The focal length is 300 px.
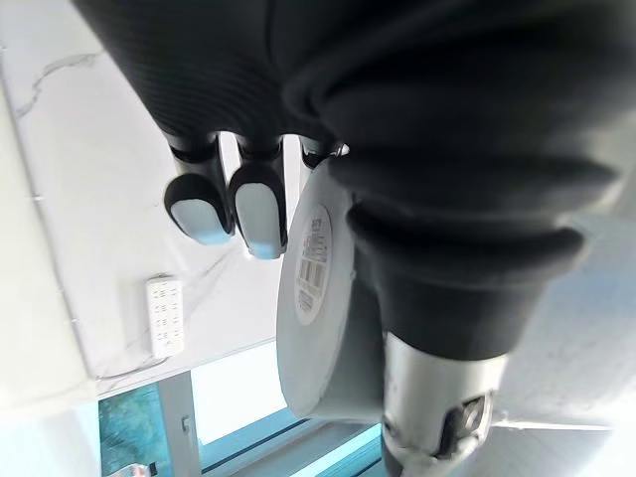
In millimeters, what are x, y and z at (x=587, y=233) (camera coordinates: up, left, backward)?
(3, -68, -78)

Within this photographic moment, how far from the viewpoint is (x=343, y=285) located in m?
0.084

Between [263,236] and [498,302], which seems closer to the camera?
[498,302]

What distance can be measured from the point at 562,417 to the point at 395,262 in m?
0.087

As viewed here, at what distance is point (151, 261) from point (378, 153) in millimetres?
741

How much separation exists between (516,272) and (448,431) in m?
0.042

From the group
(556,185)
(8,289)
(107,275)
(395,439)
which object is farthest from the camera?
(107,275)

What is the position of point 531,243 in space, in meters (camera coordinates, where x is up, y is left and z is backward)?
(0.000, -0.039, -0.057)

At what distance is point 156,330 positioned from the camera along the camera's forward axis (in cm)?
72.4

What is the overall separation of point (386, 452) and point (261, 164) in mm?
92

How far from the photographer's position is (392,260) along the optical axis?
2.49 inches

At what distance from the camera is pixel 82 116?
0.506m

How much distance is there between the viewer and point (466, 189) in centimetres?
5.4

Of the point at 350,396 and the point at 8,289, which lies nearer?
the point at 350,396

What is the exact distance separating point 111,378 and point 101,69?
65.7 centimetres

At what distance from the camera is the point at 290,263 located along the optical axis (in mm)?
125

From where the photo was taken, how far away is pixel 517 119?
0.050 m

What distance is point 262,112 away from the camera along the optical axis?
0.077 m

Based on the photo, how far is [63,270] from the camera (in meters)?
0.578

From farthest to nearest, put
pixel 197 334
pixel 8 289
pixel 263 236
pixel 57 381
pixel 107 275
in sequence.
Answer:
pixel 197 334
pixel 107 275
pixel 57 381
pixel 8 289
pixel 263 236

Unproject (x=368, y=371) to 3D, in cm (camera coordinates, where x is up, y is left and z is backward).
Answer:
(-3.4, -1.2, -8.2)

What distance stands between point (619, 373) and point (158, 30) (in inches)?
5.79
